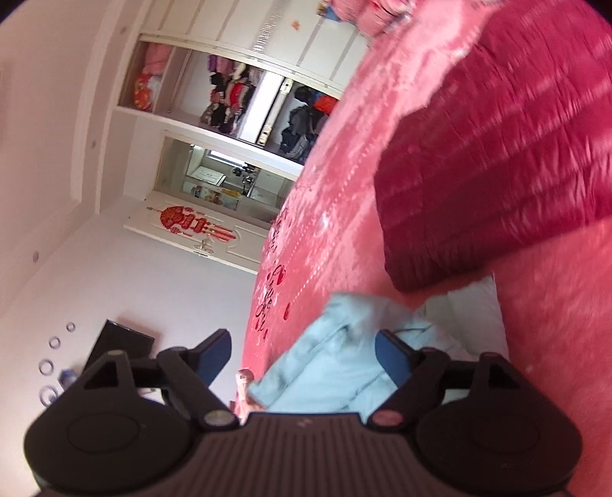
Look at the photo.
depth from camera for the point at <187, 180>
Roughly 4.50 m.

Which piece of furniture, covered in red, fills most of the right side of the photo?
A bed

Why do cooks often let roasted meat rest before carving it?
Resting helps the meat keep its juices when it is cut.

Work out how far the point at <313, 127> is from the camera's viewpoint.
Estimated at 2.25 m.

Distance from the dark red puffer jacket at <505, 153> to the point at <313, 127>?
About 2.37 m, straight-line.

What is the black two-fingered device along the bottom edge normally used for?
Gripping and picking up objects

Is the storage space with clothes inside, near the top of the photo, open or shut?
Open

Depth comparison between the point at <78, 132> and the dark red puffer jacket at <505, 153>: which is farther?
My answer is the point at <78, 132>.

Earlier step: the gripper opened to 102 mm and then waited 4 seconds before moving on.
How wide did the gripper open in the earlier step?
102 mm

